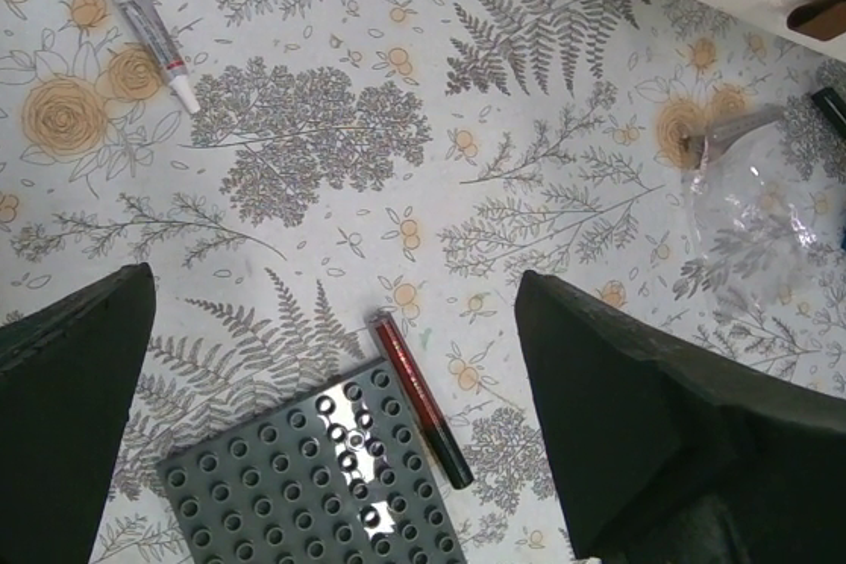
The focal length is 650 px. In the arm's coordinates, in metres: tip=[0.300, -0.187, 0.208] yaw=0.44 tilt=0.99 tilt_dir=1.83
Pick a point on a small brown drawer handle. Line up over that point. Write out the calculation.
Small brown drawer handle: at (824, 18)
Where the gripper would land: (236, 278)
Offset right in the picture ~ 0.256 m
Offset up in the picture ~ 0.121 m
Picture right, in the arm's axes = (cos(yaw), sin(yaw)) = (cos(0.44), sin(0.44)) = (0.905, 0.426)
Picture up, in the arm's axes = (-sin(yaw), cos(yaw)) = (-0.426, 0.905)
Move = offset right * picture right + offset up * picture up = 0.256 * (0.905, 0.426) + 0.121 * (-0.426, 0.905) = (0.180, 0.219) m
Target = tip + move = (0.300, -0.187) + (0.180, 0.219) = (0.480, 0.032) m
Length of the move = sqrt(0.180**2 + 0.219**2) = 0.283 m
Lined up before moving (within 0.02 m)? 0.283 >= 0.02, so no
